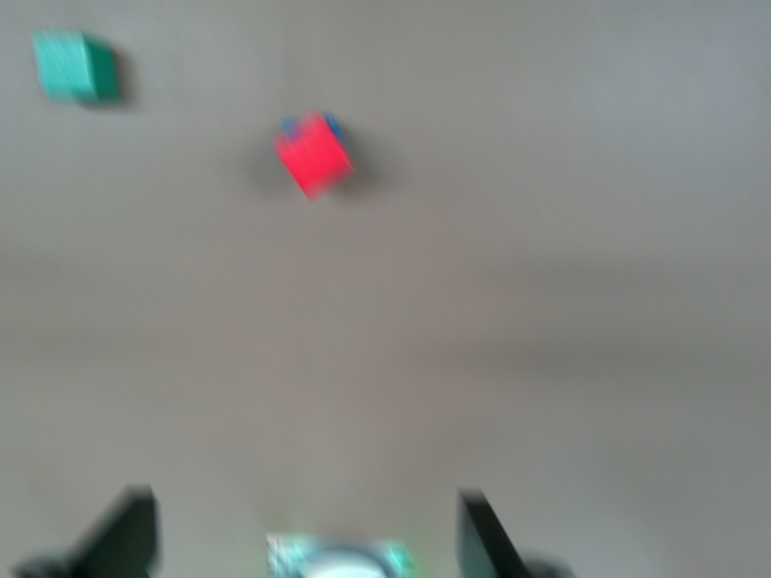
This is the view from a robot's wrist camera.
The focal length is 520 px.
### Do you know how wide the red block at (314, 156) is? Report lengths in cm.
4.9

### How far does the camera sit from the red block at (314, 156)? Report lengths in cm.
44.9

